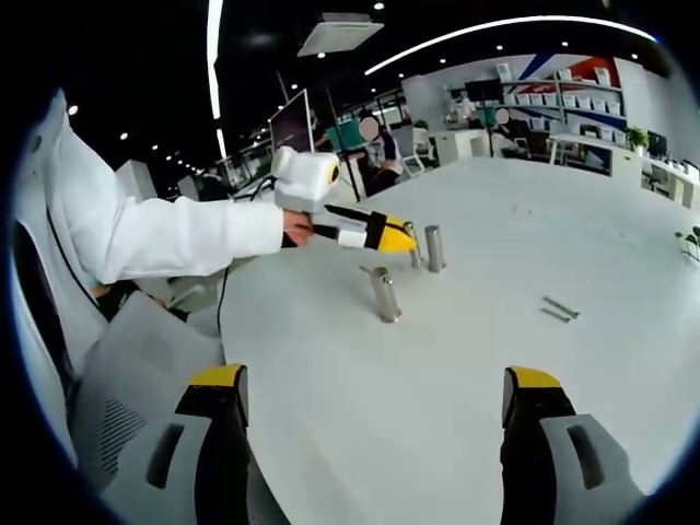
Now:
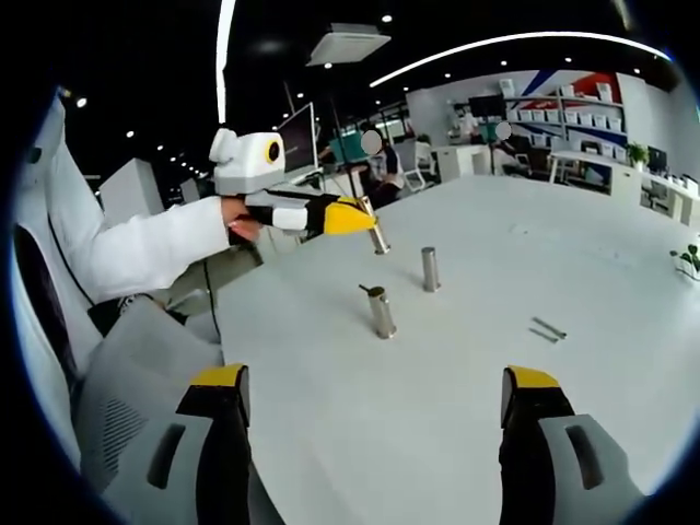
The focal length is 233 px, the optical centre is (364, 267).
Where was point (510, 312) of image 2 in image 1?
[518, 291]
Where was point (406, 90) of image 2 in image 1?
[401, 76]
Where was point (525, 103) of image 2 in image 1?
[522, 87]
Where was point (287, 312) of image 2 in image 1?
[287, 300]
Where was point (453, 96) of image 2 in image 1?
[449, 82]
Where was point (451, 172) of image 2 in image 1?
[449, 156]
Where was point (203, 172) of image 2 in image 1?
[200, 168]
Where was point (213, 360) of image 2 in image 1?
[214, 355]
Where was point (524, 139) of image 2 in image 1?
[522, 123]
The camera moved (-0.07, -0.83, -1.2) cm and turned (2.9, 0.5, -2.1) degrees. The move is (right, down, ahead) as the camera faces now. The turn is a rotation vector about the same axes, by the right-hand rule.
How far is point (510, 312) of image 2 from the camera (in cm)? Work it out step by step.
Same point in image 1: (518, 291)
Lens distortion: too large to triangulate
Depth ≈ 24.8 cm
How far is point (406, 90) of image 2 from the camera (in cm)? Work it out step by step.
Same point in image 1: (401, 76)
Lens distortion: too large to triangulate
Depth ≈ 467.8 cm
